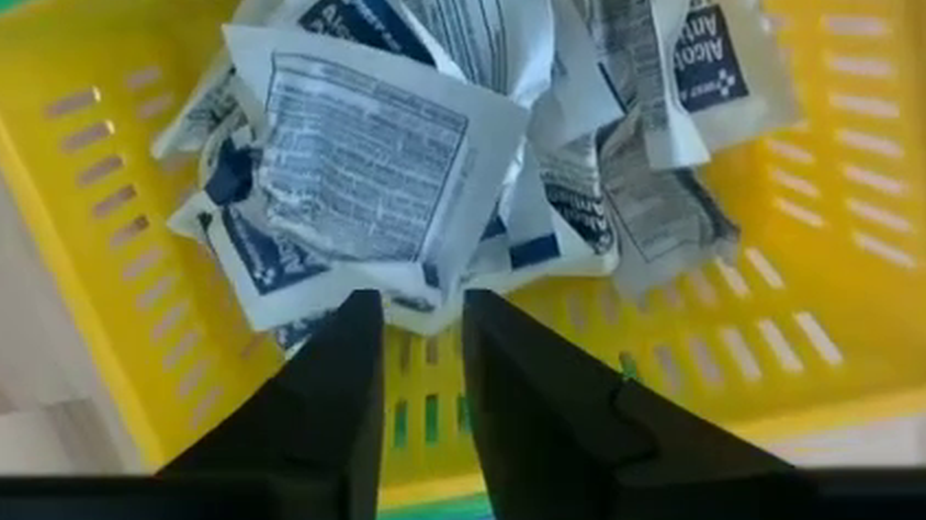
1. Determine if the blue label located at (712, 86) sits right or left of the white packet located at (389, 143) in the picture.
right
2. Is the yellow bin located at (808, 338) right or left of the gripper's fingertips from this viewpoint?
right
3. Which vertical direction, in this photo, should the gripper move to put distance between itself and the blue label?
down
